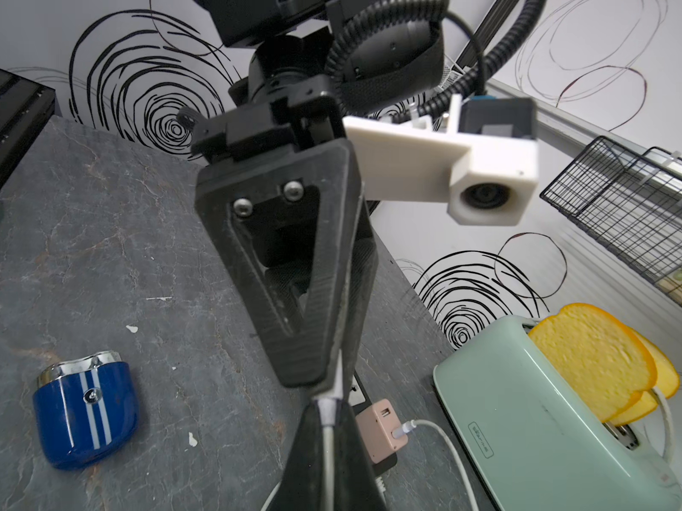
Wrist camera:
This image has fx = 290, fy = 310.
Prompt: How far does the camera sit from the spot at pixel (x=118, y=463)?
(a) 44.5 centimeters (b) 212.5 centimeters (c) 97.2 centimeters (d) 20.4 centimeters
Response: d

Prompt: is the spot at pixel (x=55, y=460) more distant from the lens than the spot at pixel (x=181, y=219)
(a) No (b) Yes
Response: a

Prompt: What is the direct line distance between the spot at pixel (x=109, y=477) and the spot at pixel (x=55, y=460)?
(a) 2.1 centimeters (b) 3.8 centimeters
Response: b

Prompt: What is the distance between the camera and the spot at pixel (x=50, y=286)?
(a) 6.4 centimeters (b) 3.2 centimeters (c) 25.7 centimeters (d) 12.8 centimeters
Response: c

